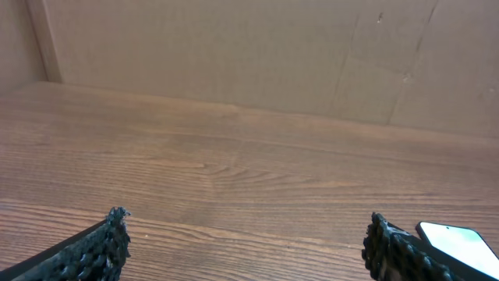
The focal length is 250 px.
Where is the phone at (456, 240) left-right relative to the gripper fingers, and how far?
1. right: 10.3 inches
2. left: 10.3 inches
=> 1
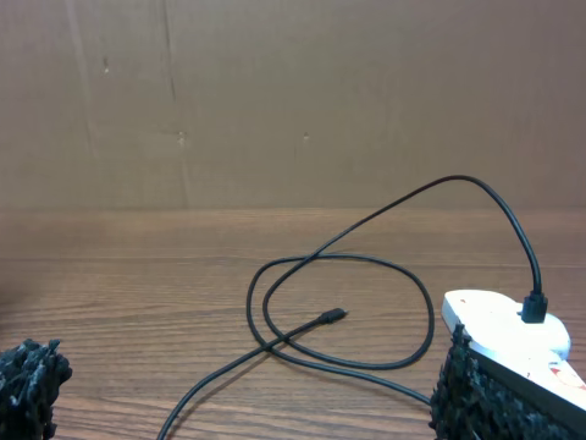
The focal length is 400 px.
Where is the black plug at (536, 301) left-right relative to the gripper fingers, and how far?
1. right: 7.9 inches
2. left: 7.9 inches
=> 1
